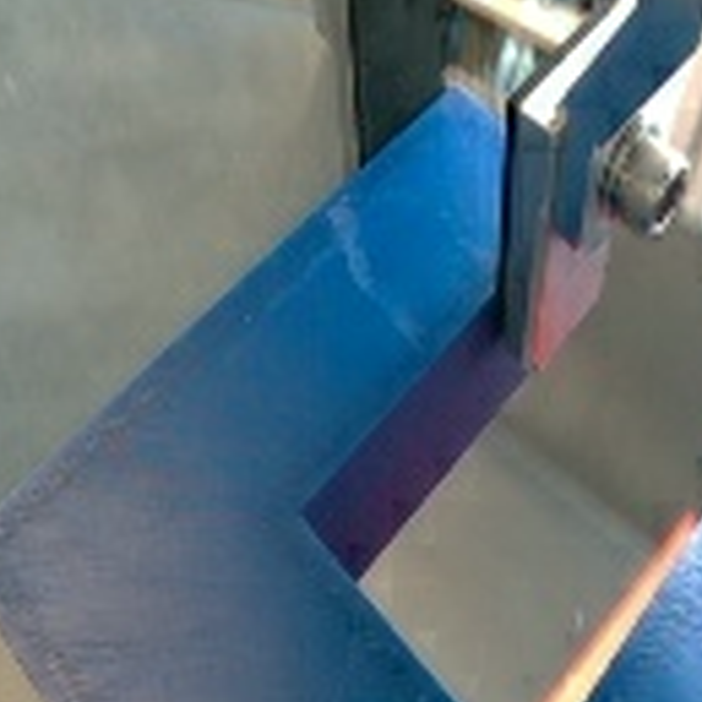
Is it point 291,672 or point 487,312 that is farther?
point 487,312

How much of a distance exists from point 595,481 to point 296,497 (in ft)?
1.387

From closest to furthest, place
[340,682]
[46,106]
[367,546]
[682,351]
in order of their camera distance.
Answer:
[340,682] → [367,546] → [46,106] → [682,351]

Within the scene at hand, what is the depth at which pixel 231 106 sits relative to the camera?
537 mm

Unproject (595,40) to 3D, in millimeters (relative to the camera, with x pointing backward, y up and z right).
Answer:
(-157, 43, 46)

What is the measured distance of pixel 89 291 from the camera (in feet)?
1.400

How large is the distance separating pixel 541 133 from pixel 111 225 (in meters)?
0.331

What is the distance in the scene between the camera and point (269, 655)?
0.149 metres

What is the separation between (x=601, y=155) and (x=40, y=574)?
0.120 metres

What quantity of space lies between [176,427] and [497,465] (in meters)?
0.395

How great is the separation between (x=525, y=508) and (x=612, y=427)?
79 mm

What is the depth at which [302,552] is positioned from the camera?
0.159m

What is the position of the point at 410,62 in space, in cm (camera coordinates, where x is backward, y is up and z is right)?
(-20.3, 5.1, 1.4)

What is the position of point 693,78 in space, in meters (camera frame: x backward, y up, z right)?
(-0.562, 0.138, 0.231)

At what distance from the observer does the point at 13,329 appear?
0.393 metres

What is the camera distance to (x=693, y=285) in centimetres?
51.8

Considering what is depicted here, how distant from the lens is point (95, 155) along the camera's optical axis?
1.476 ft

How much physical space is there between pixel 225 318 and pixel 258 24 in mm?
418

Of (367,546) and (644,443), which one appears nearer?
(367,546)

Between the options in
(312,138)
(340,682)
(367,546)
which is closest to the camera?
(340,682)

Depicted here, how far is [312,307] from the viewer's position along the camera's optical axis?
187mm

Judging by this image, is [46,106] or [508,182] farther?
[46,106]

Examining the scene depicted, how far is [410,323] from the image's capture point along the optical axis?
183 mm
